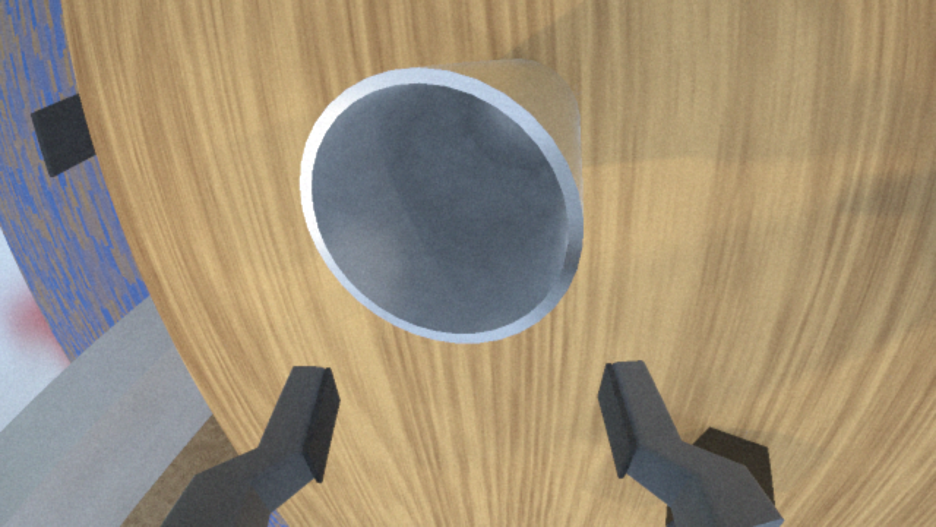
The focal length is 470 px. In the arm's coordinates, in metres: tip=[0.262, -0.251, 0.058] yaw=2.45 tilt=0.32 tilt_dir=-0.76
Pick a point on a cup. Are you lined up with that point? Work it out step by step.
Cup: at (451, 195)
Where the gripper would land: (543, 209)
Offset right in the picture: about -0.026 m
Offset up in the picture: about 0.019 m
Picture right, in the arm's axes = (cos(yaw), sin(yaw)) = (cos(2.45), sin(2.45)) = (-0.770, 0.638)
Picture up, in the arm's axes = (-sin(yaw), cos(yaw)) = (-0.638, -0.770)
Move = offset right * picture right + offset up * picture up = -0.026 * (-0.770, 0.638) + 0.019 * (-0.638, -0.770) = (0.008, -0.031) m
Goal = tip + move = (0.262, -0.251) + (0.008, -0.031) = (0.270, -0.282) m
Length of the move = sqrt(0.008^2 + (-0.031)^2) = 0.032 m
Lined up (within 0.02 m)? 0.032 >= 0.02, so no
